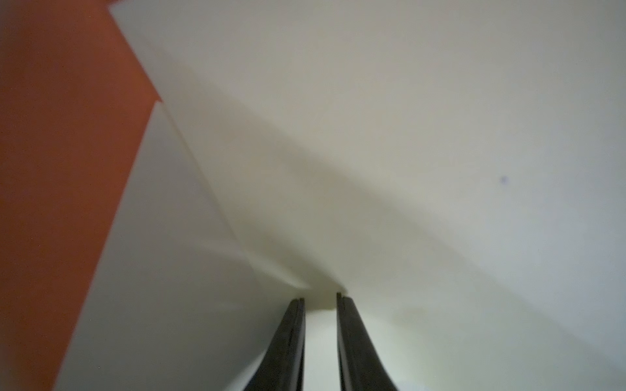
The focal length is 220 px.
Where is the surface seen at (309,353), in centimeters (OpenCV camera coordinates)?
(-0.3, 6.4, 9.1)

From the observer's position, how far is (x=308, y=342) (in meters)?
0.090

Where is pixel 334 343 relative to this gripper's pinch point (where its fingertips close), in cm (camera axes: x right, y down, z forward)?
(0.8, 1.2, -0.2)

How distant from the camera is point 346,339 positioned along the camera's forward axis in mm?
71

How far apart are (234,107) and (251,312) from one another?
0.073 meters

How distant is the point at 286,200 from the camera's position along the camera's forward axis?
92 mm

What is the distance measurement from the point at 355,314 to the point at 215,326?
0.053 meters

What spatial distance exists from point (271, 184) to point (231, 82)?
38mm

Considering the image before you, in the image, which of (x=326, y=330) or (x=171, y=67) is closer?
(x=171, y=67)

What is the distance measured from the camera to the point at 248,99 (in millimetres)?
82

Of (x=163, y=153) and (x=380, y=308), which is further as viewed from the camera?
(x=380, y=308)

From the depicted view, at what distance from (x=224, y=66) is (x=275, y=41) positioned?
0.023 meters

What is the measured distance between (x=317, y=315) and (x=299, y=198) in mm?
47

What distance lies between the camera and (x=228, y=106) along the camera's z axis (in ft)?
0.258

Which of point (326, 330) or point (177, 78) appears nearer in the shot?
point (177, 78)

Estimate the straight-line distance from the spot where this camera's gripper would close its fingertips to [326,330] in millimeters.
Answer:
7

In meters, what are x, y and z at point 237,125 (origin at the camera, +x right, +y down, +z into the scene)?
(-0.029, -0.022, 0.081)

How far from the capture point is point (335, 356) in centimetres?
9.4

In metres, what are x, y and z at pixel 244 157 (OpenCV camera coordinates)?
(-0.027, -0.011, 0.083)

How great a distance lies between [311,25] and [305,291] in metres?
0.104

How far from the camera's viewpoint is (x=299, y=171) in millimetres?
94

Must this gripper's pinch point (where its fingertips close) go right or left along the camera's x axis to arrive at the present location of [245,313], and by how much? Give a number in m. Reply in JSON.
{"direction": "left", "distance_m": 0.027}

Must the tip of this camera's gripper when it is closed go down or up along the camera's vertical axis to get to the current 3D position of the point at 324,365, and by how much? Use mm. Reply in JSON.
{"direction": "down", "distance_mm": 20}

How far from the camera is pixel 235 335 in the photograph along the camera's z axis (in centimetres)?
8.4

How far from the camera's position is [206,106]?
0.075 m
